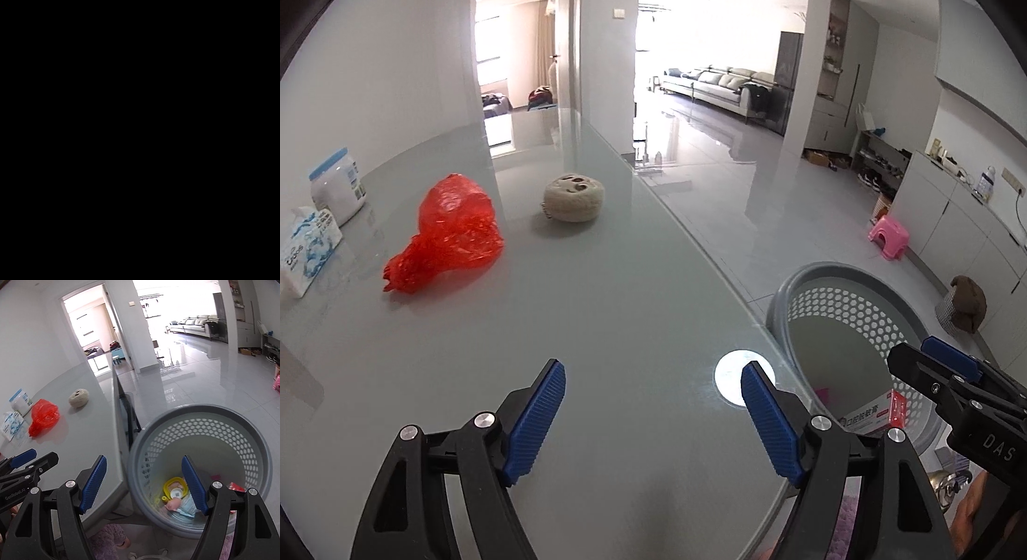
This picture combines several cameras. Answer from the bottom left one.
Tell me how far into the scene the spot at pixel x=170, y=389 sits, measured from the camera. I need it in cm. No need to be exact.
Maybe 170 centimetres.
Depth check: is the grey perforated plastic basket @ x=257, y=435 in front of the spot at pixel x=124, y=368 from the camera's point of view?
Yes.
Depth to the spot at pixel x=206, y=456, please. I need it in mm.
It's roughly 339 millimetres from the lens.
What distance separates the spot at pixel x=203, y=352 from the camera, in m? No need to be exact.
Somewhere near 2.54 metres.
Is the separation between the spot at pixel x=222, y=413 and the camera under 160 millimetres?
No.
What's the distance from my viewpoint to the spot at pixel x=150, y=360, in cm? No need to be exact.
229 centimetres from the camera.
